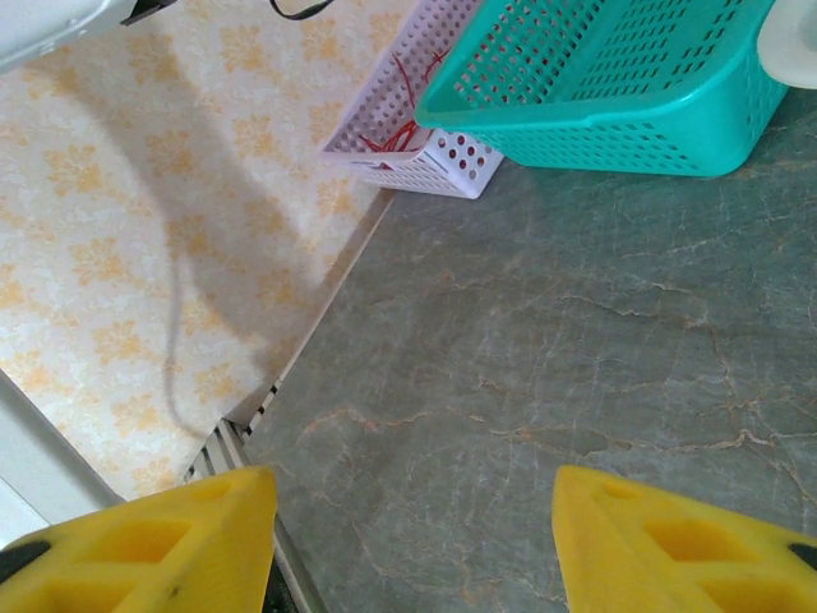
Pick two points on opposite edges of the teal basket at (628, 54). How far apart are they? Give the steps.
True span ≈ 24.8 cm
Edges: (429, 88), (785, 88)
Span in pixels = 785 − 429 = 356 px
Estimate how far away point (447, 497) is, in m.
0.340
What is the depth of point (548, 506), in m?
0.287
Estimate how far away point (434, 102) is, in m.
0.416
